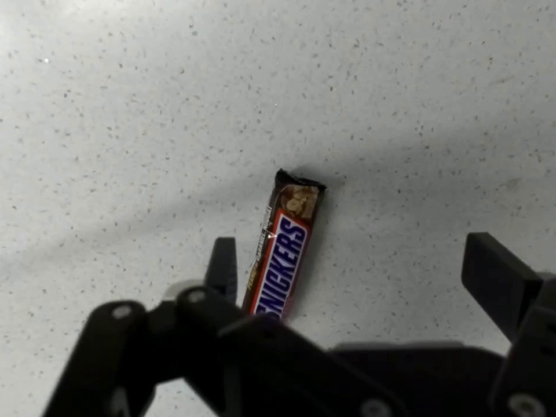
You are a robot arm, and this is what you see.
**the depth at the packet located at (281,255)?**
27.5 centimeters

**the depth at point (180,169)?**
27.4 centimeters

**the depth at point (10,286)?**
28.4 centimeters

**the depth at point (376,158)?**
28.4 centimeters

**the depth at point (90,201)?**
27.4 centimeters

